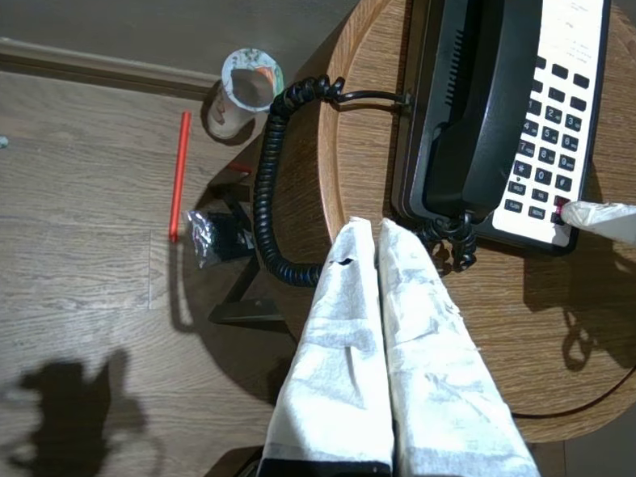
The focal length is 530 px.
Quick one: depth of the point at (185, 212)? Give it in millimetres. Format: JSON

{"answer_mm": 910}

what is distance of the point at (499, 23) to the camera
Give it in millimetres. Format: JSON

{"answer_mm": 313}

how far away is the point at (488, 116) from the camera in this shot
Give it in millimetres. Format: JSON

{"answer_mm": 308}

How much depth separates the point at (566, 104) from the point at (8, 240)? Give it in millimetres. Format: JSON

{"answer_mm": 415}

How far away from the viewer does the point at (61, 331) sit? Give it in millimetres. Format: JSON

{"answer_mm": 802}

